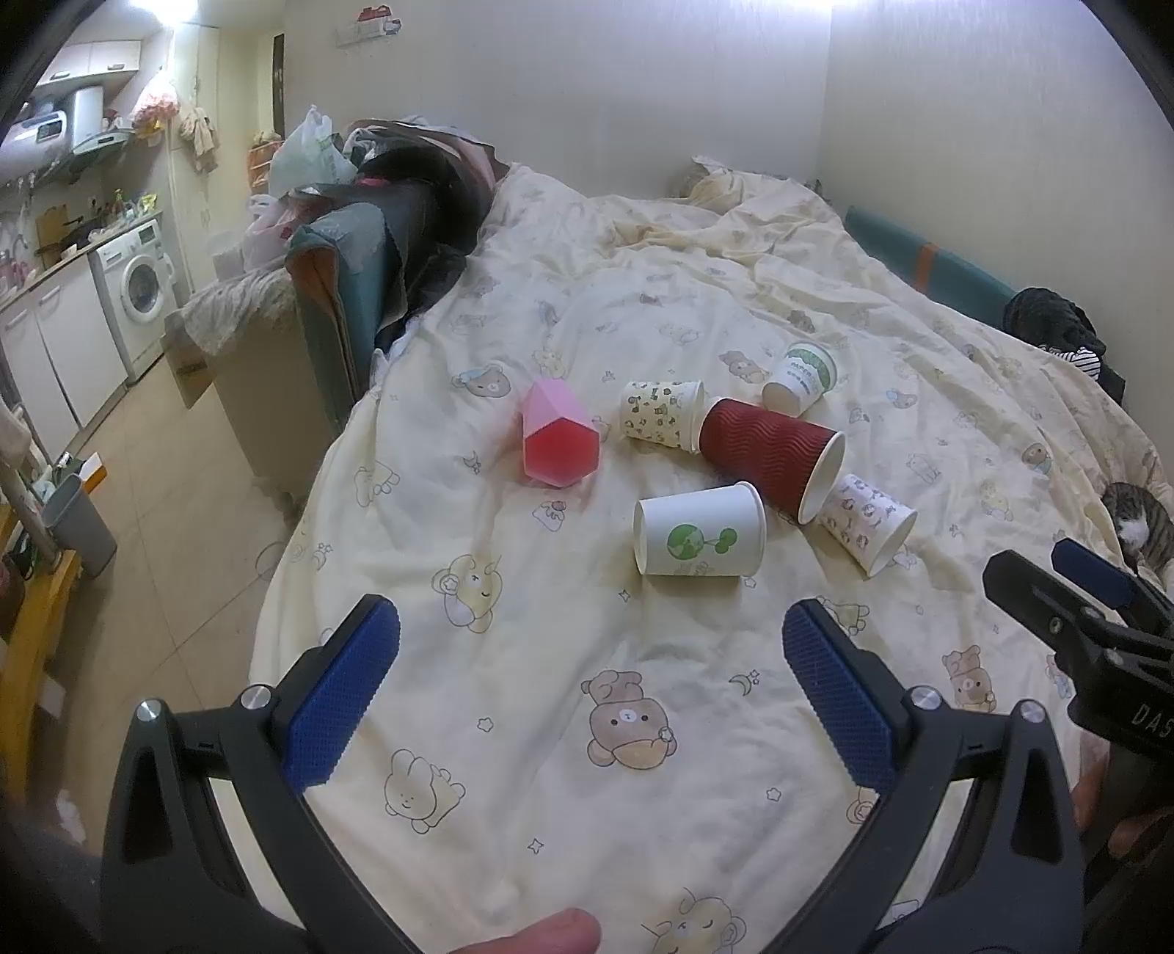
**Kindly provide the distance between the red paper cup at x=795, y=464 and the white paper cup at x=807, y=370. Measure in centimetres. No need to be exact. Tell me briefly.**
~18 cm

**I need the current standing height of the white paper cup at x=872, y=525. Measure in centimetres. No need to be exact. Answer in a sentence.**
Its top is 6 cm up.

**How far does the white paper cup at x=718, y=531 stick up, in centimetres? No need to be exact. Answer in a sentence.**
I'd say 6 cm.

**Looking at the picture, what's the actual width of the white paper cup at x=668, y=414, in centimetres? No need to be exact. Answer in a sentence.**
That'd be about 7 cm.

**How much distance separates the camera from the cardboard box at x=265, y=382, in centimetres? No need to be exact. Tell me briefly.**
Looks like 65 cm.

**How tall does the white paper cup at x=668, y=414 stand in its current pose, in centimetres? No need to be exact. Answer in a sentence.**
It's 6 cm tall.

